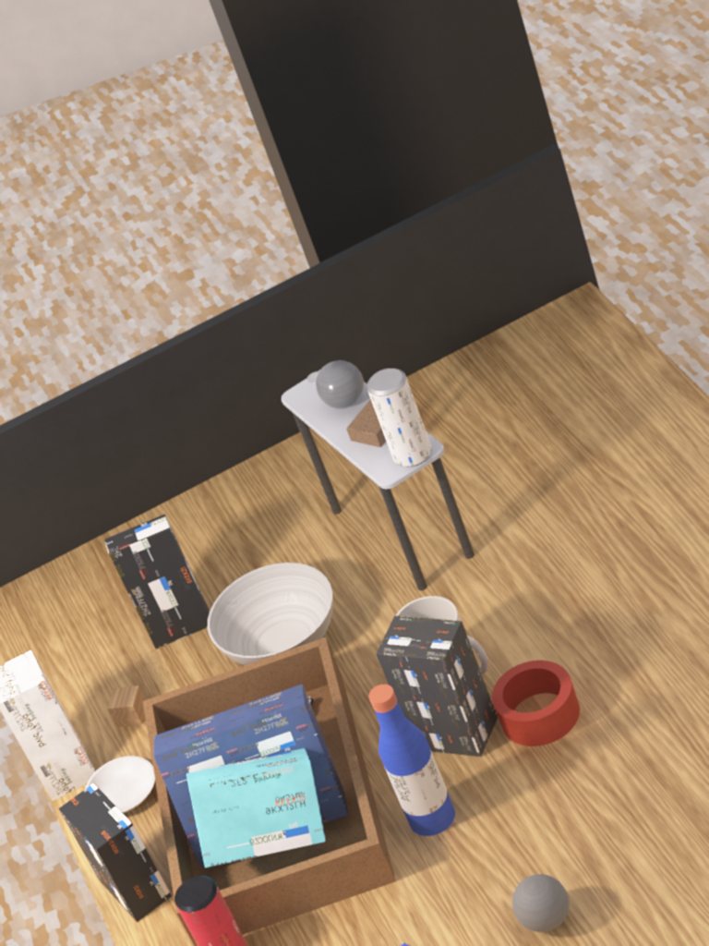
1. The spot at pixel (424,60) is how far from the camera, in feet? No need to be exact.
12
2. Which one is closer up, the ball at (540,903) or the bowl at (270,612)?
ball
3. Based on this photo, what's the distance between the box at (438,683) and the ball at (540,903), in feet? No need to be exact.
1
4. Which one is less deep in the scene, the spot at pixel (529,326) or the spot at pixel (411,757)?
spot at pixel (411,757)
5. Measure how far the spot at pixel (440,39) and the bowl at (270,612) are from each other. Measure in feet. No need to be exact.
3
